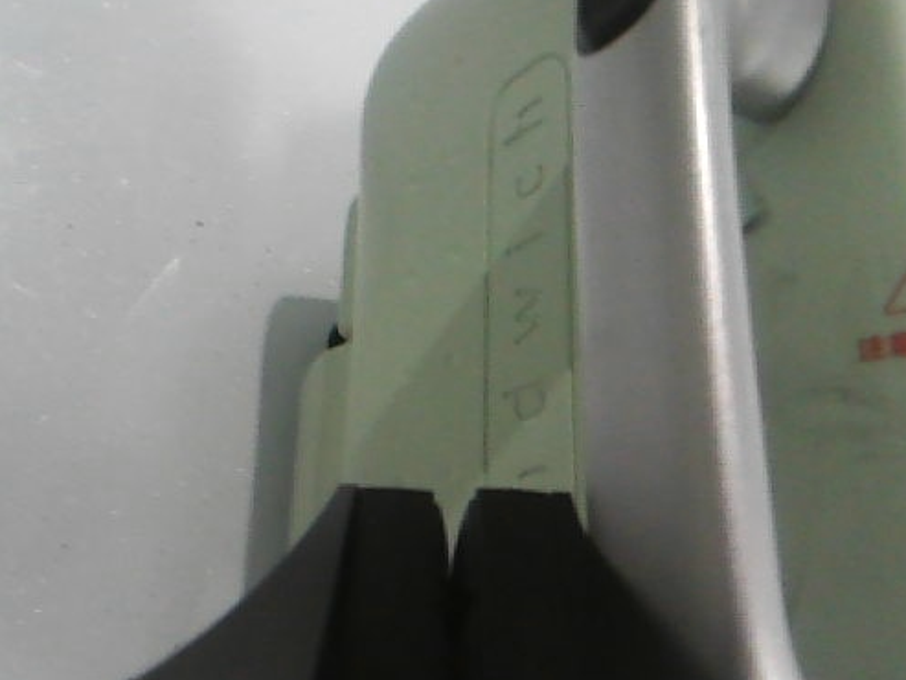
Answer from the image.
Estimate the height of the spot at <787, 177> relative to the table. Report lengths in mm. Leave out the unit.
228

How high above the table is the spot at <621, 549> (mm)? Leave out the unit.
227

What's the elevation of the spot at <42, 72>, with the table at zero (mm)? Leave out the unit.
0

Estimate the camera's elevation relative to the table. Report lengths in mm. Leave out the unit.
302

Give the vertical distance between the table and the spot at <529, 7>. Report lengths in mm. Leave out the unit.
181

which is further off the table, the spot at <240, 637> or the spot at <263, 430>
spot at <240, 637>

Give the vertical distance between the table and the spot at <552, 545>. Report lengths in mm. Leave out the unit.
223

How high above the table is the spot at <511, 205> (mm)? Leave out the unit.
175

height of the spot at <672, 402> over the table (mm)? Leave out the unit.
235

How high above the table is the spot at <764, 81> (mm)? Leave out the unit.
231

